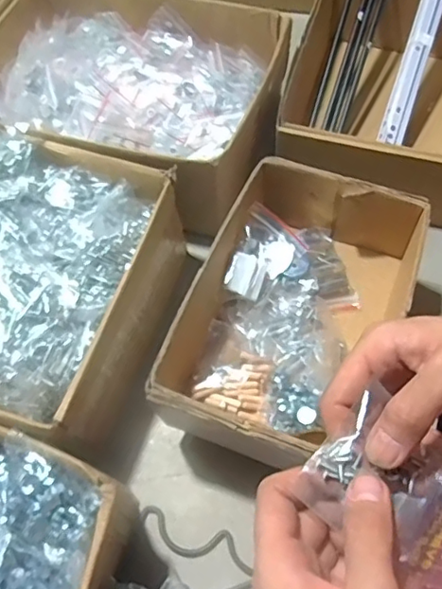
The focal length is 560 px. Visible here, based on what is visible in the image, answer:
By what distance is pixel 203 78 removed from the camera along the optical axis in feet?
2.147

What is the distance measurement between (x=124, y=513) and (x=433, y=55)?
687 millimetres

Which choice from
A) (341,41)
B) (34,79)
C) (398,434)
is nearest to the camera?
(398,434)

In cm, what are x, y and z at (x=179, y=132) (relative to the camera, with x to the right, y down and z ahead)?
(-4.5, -17.6, 60.7)

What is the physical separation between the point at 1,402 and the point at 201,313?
0.581ft

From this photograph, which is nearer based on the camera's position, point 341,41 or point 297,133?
point 297,133

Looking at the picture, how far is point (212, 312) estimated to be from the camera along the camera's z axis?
0.501 meters

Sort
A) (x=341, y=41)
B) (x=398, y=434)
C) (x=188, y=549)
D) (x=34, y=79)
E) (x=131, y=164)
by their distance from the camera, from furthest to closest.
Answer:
(x=341, y=41) → (x=34, y=79) → (x=131, y=164) → (x=188, y=549) → (x=398, y=434)

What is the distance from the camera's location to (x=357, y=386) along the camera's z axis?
0.994 feet

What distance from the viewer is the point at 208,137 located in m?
0.604

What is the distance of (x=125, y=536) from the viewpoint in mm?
462

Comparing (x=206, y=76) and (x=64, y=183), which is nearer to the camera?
(x=64, y=183)

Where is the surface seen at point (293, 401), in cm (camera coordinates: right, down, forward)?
(6.1, 8.8, 46.3)

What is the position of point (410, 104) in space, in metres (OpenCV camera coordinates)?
(0.222, -0.223, 0.645)

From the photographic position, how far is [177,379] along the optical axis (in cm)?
44.0

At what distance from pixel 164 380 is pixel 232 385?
8.0 centimetres

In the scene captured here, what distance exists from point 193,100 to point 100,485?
16.91 inches

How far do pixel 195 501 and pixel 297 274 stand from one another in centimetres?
23.0

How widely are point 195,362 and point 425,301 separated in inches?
10.66

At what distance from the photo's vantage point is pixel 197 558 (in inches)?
18.93

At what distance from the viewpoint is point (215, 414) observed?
1.353 ft

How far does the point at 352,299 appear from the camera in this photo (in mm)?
542

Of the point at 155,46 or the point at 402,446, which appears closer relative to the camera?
the point at 402,446
